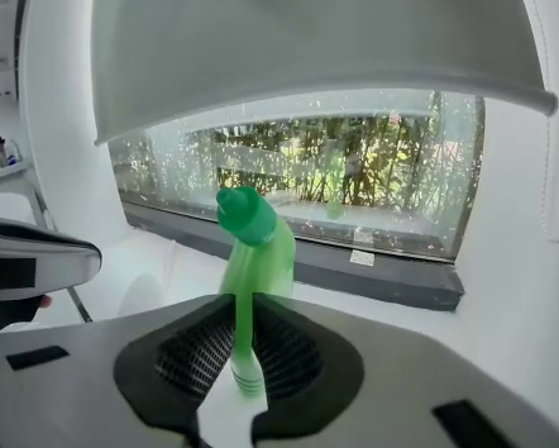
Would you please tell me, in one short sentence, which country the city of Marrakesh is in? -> Marrakesh is in Morocco.
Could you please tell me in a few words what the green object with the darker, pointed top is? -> A bottle with a cap
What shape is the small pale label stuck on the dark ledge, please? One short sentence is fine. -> The label is roughly rectangular.
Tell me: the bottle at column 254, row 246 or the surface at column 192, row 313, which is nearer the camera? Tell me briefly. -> The surface at column 192, row 313 sits closer.
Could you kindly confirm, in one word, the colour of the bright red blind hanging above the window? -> Grey
